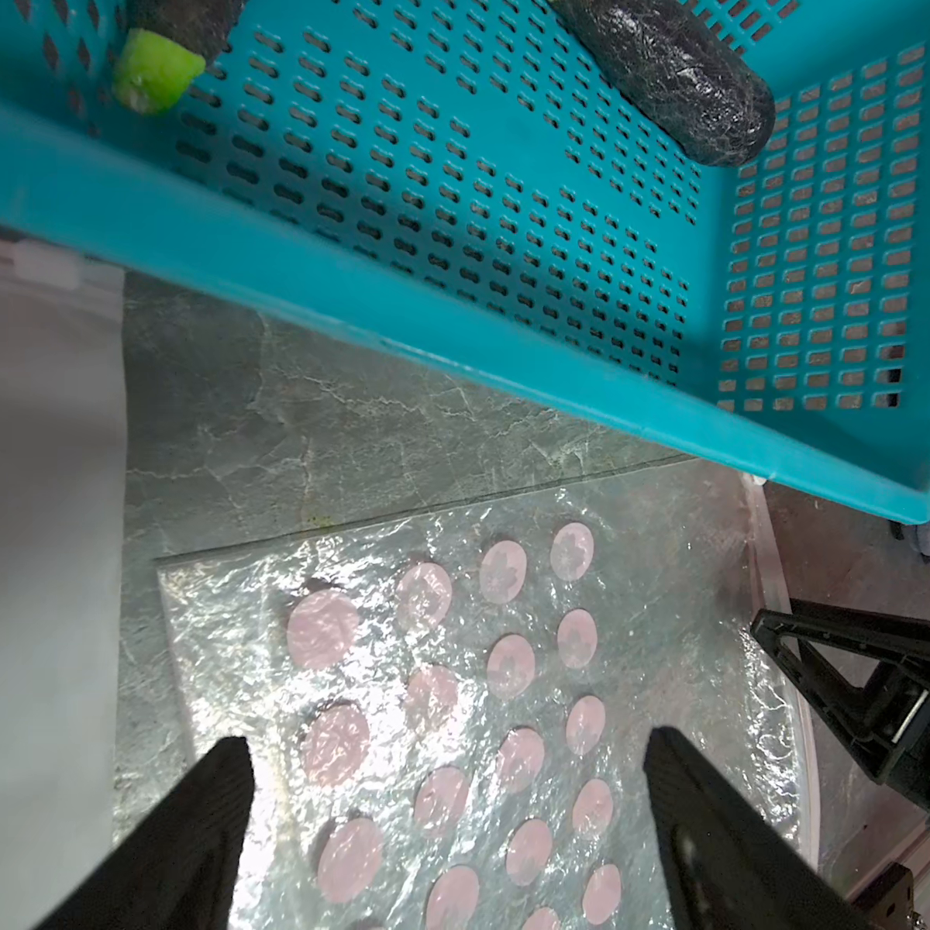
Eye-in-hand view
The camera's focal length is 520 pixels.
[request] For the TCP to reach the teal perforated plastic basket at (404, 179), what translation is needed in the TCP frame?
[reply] left: 1.7 cm, up: 8.8 cm, forward: 16.5 cm
